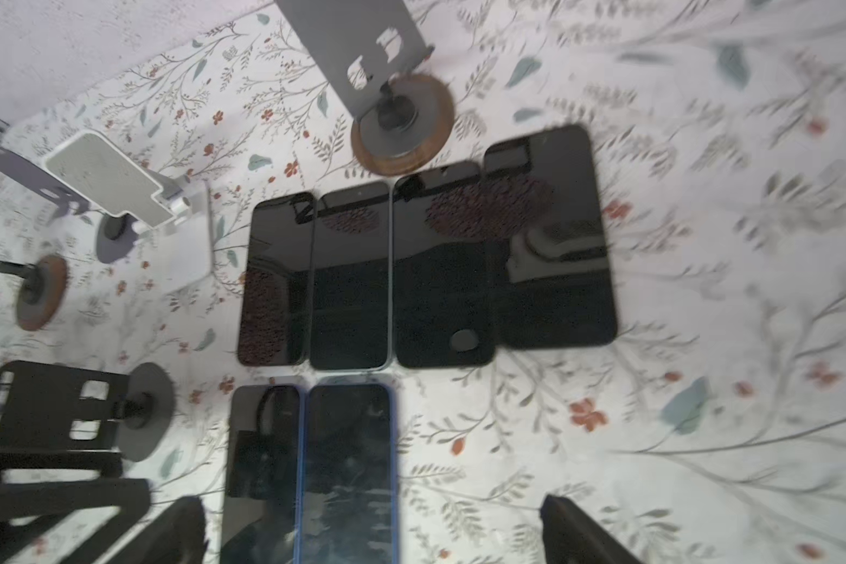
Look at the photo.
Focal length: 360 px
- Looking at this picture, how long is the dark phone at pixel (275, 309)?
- 147 millimetres
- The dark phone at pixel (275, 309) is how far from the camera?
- 315 millimetres
